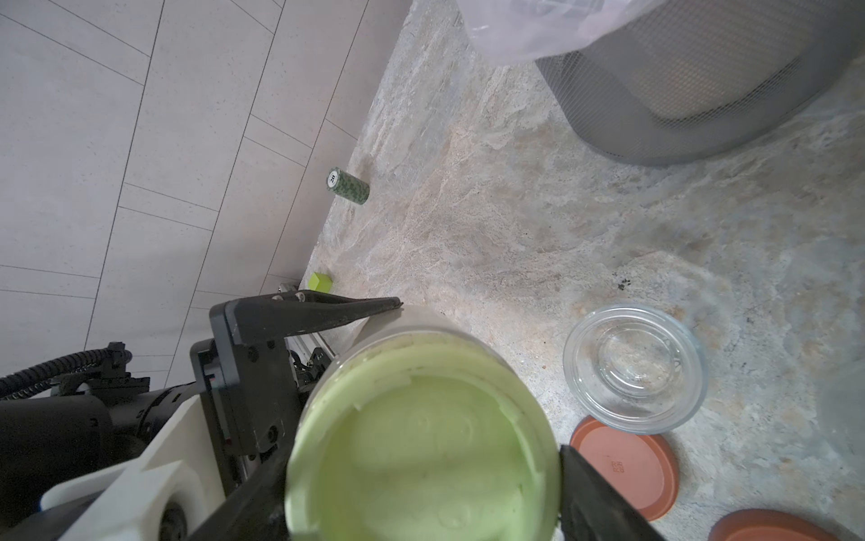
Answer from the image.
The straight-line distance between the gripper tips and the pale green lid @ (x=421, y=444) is 0.4 cm.
